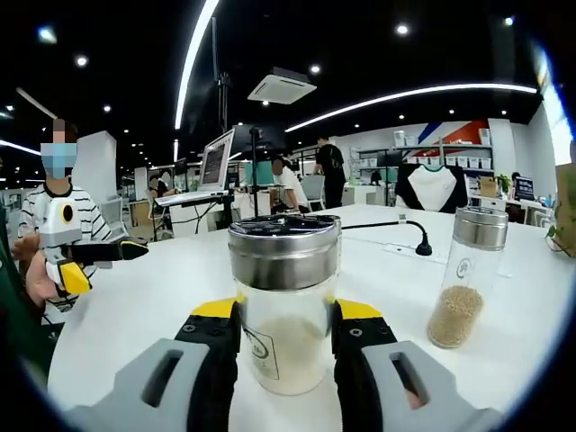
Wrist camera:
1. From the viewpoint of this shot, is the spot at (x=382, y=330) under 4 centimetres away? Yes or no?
No
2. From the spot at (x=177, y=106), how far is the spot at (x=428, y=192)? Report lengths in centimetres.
378.0 centimetres
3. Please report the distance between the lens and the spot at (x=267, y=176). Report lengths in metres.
1.881 metres
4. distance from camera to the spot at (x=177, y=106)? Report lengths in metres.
2.611 metres
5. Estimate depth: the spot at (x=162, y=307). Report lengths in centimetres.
18.5 centimetres
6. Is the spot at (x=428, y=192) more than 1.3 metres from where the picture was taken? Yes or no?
No
